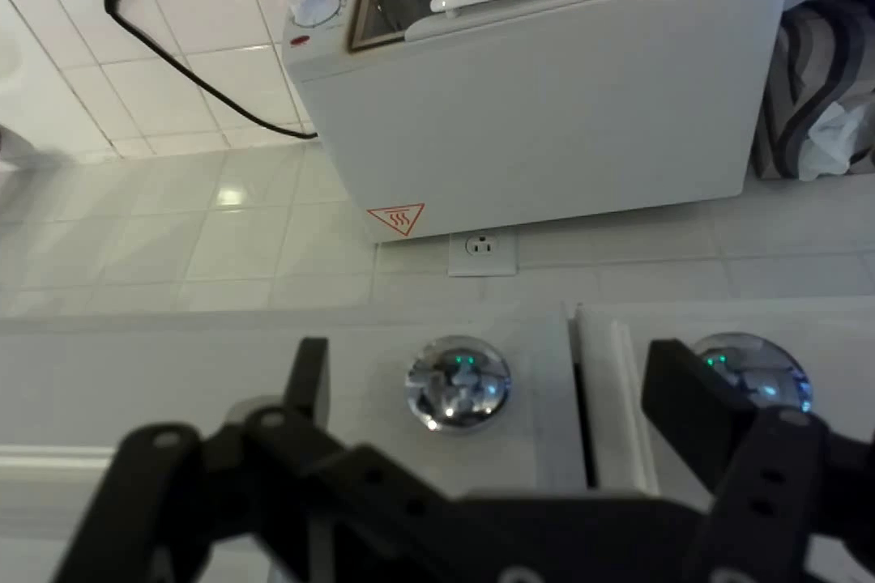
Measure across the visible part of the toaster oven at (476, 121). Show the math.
Actual span ≈ 36.1 cm
Endpoints: (311, 121), (756, 121)
Apparent span = 756 - 311 = 445 px
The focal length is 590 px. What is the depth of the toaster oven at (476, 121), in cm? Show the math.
Distance = focal length × actual span / apparent span = 590 × 36.1 / 445 = 47.9 cm
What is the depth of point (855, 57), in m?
0.527
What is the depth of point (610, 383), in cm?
19.1
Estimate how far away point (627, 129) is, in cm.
49.0
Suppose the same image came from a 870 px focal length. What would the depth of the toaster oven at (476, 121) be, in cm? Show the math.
Distance = focal length × actual span / apparent span = 870 × 36.1 / 445 = 70.6 cm
